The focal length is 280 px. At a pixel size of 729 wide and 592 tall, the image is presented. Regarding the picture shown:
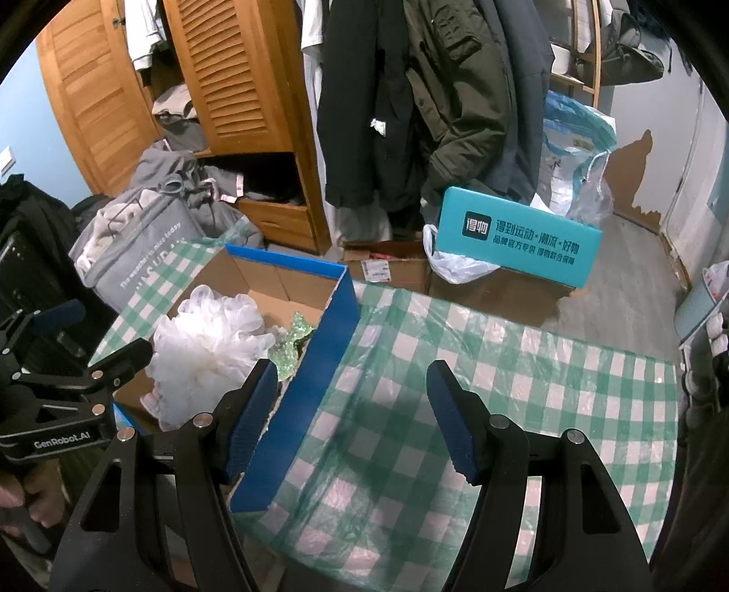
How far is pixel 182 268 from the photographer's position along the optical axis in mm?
545

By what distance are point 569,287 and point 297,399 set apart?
0.589 metres

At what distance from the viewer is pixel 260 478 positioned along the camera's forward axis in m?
0.225

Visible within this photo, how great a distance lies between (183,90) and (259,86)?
20.86 inches

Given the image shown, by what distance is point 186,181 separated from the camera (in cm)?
78.8

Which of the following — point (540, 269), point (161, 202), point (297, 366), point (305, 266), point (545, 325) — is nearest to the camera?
point (297, 366)

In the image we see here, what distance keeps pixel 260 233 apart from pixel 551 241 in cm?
98.3

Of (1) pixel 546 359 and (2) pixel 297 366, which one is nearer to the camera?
(2) pixel 297 366

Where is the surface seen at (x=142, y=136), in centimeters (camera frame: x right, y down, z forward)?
(-93.7, -68.5, 77.3)

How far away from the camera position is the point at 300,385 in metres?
0.271

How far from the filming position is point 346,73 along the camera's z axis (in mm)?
436

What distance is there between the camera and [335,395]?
0.345 meters

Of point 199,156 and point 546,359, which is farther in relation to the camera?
point 199,156

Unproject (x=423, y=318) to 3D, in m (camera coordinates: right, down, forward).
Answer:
(0.083, 0.032, 0.394)

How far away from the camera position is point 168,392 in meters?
0.226

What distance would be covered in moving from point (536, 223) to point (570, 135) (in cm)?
20.8

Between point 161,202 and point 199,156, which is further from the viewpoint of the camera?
point 199,156

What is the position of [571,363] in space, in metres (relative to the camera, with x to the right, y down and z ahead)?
(0.308, 0.100, 0.327)

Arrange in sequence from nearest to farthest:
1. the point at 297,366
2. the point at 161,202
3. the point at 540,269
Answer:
the point at 297,366 < the point at 540,269 < the point at 161,202

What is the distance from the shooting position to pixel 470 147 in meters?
0.424

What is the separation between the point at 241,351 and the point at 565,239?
0.572 m

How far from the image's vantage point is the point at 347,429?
1.010 ft

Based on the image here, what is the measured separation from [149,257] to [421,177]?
685 mm
